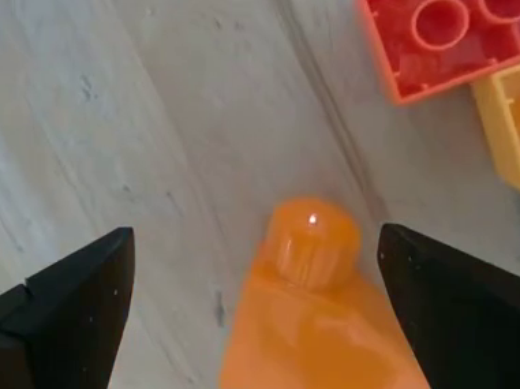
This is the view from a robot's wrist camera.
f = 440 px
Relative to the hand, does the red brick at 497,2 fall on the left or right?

right

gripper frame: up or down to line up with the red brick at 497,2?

up

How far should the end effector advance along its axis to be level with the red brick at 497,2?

1.5 centimeters

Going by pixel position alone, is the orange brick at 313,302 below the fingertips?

yes

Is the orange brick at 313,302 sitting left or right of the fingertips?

right

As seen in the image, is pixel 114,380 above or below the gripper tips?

below

